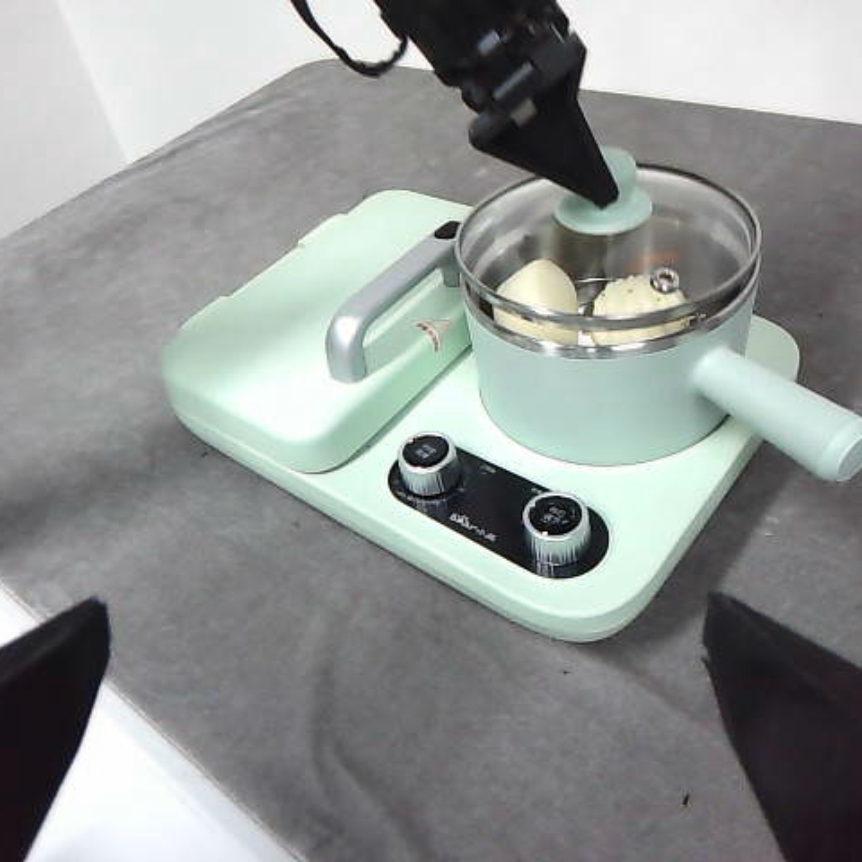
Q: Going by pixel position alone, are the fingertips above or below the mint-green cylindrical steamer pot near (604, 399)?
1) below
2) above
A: 1
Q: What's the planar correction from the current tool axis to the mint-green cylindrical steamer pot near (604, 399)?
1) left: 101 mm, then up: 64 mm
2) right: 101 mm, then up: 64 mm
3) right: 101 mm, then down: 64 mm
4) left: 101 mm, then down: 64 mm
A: 3
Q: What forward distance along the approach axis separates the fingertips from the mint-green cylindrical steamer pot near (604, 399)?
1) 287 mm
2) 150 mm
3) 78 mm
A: 1
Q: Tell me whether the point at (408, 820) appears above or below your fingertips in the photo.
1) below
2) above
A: 1
